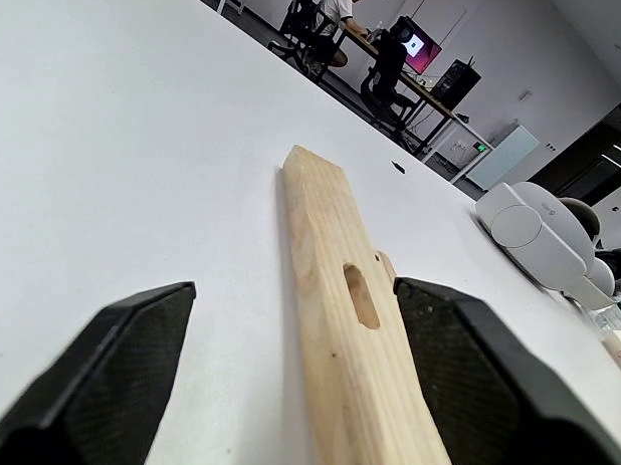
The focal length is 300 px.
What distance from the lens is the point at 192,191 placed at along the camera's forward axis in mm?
159

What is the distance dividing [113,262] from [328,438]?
0.329ft

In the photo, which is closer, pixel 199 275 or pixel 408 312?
pixel 408 312

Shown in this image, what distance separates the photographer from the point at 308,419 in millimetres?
112

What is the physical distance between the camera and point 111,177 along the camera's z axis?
5.41 inches

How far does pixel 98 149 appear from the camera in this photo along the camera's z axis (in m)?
0.145

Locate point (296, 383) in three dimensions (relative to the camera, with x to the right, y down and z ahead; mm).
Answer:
(-5, 61, 119)

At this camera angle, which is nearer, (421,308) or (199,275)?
(421,308)

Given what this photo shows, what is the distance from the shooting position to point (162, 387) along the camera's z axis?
0.077 m

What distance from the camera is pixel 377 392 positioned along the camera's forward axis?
0.354ft

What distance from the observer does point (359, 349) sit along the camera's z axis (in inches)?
4.67

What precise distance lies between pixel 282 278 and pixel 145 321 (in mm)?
89

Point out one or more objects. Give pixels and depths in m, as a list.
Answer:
- headset (540,225): 0.406 m

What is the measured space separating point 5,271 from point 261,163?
0.498ft

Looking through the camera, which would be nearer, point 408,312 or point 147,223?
point 408,312

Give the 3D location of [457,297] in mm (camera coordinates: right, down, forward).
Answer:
(34, 15, 71)

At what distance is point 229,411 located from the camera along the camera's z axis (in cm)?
9.7

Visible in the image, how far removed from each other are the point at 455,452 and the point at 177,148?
182 mm
